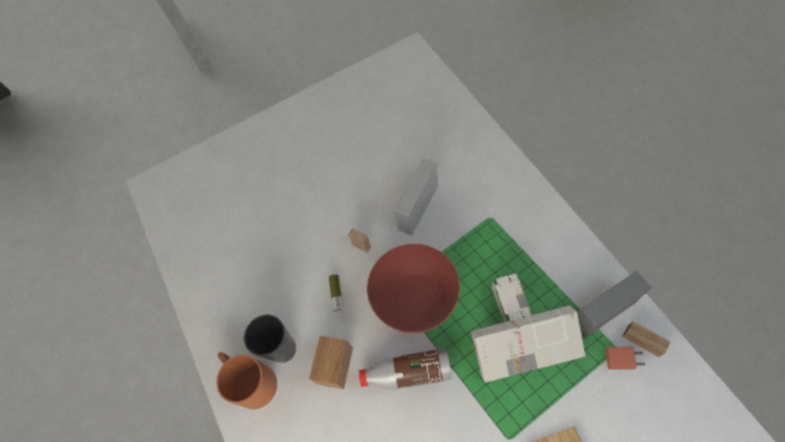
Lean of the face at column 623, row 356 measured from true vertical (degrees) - 90 degrees
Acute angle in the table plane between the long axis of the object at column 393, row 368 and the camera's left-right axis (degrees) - 8 degrees
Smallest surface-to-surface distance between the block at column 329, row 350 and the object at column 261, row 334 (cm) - 4.9 cm
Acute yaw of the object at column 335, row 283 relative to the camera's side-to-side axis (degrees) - 80 degrees
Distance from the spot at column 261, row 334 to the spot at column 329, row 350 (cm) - 13.1 cm
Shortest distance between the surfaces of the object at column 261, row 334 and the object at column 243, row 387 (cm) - 0.7 cm
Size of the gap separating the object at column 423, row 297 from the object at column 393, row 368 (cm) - 3.4 cm
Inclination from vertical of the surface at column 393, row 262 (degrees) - 23 degrees
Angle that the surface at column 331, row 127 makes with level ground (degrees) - 0 degrees
